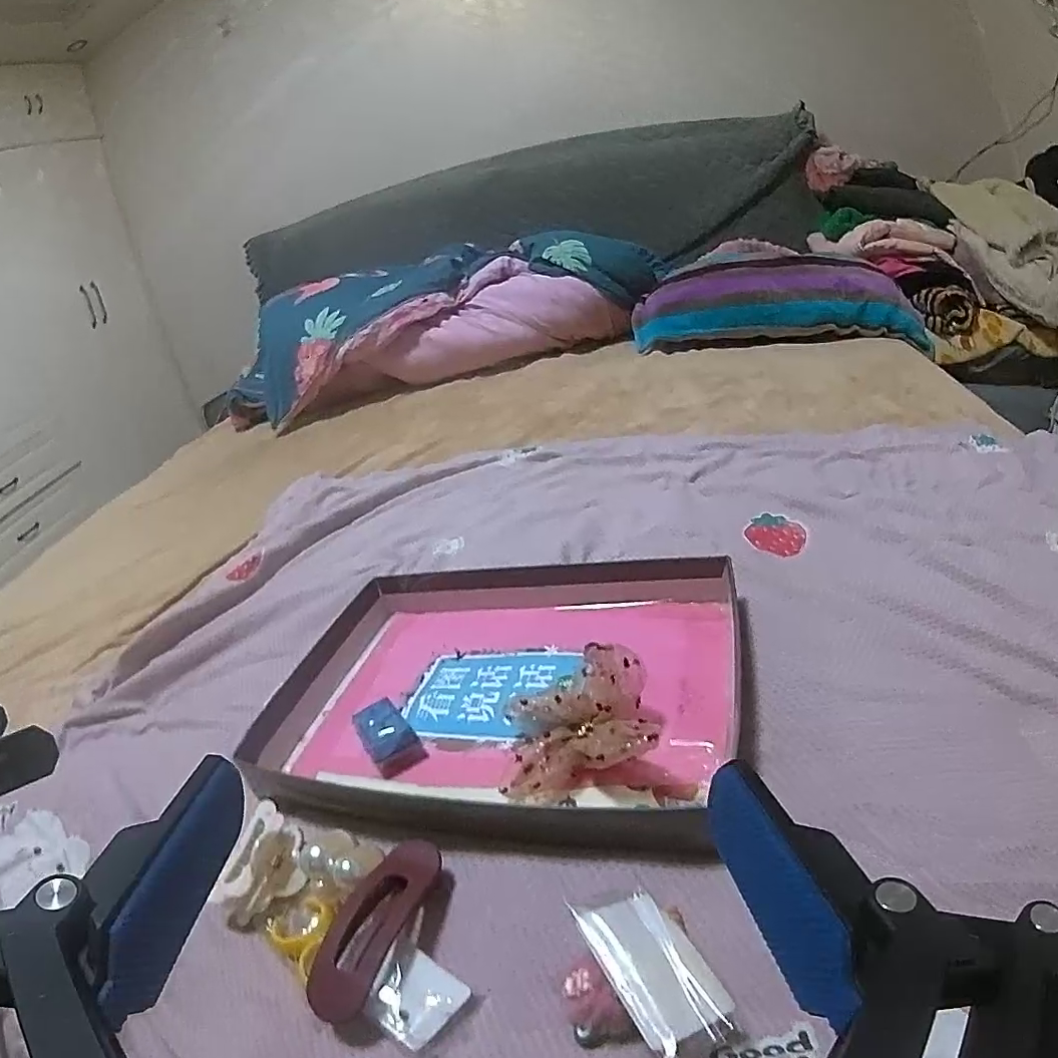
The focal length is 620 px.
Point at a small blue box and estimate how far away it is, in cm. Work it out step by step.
Location: (388, 731)
Endpoints: (367, 706), (405, 767)
Size in the image = sqrt((405 - 367)**2 + (767 - 706)**2) = 72 px
Real size ~ 4.7 cm
Distance = focal length * real size / size in the image = 620 * 4.7 / 72 = 40.5 cm
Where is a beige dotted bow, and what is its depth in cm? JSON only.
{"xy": [582, 719], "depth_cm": 34.9}
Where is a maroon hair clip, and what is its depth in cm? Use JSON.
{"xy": [376, 930], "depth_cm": 25.5}
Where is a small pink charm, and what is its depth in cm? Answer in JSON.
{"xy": [587, 995], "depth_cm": 20.9}
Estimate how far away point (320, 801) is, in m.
0.350
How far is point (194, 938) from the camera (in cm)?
29.4
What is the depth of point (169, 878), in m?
0.080
